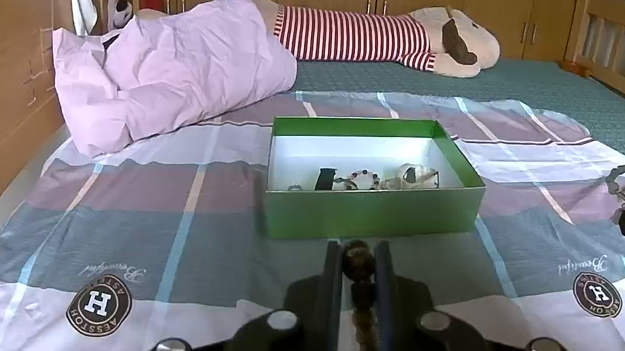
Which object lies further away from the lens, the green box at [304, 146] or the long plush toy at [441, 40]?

The long plush toy.

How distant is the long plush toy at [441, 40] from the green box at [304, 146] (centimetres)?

75.9 centimetres.

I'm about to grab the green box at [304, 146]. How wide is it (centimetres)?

30.1 centimetres.

